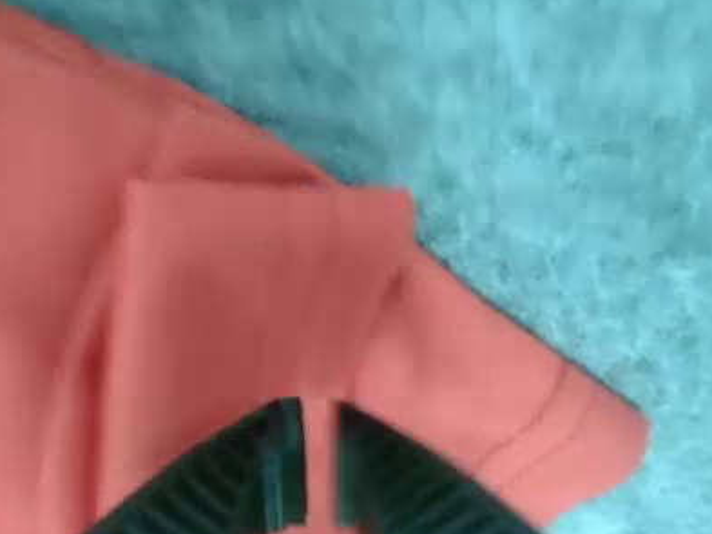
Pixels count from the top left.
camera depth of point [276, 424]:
12.3cm.
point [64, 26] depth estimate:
11.1cm.
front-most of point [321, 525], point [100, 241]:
Point [100, 241].
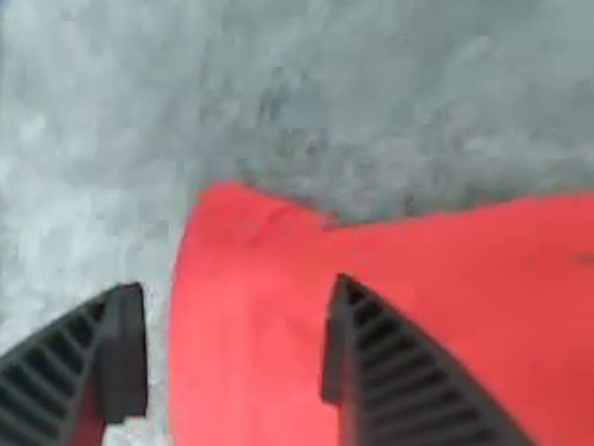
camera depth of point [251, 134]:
16.0cm.
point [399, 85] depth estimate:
15.9cm.
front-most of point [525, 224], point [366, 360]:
Point [366, 360].
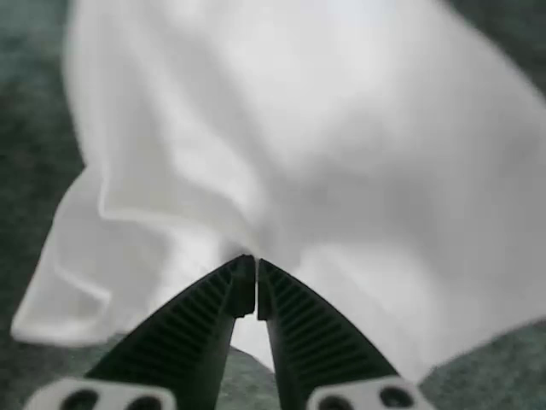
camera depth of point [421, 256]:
15.7cm.
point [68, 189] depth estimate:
14.4cm.
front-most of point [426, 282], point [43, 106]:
Point [43, 106].
